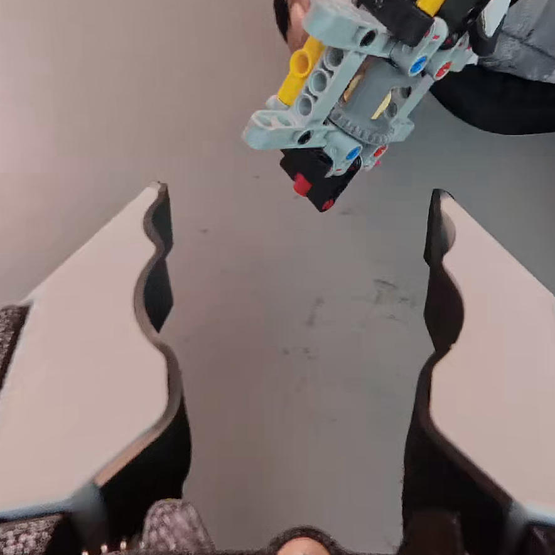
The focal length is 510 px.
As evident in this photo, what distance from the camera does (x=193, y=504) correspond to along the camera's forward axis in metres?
0.169

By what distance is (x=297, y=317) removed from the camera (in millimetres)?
214

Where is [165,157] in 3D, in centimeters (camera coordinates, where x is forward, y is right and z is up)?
(23.6, -5.2, 5.8)

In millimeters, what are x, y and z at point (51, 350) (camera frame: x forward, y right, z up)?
(85, -37, -11)

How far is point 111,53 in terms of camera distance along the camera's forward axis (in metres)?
0.261

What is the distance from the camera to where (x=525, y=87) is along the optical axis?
0.336 metres

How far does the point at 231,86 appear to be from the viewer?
276 mm

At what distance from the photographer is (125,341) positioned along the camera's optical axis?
8.6cm

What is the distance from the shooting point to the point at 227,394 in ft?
0.617

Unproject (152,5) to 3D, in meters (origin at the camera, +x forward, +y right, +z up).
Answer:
(0.293, -0.074, 0.163)

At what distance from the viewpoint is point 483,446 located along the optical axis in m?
0.069

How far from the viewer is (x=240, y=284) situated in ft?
0.699
